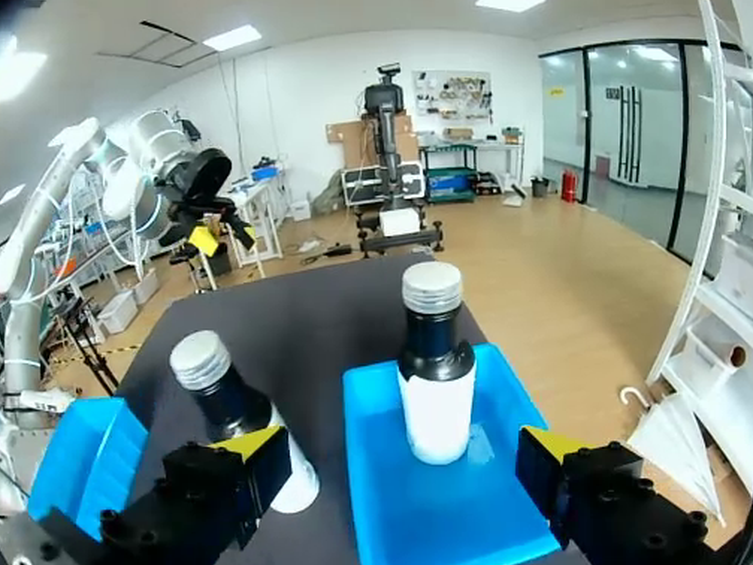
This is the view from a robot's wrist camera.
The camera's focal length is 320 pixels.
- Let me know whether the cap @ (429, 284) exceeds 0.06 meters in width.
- no
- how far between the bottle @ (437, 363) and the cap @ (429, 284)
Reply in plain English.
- About 0.059 meters, straight-line.
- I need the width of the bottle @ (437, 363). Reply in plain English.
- About 0.057 meters.
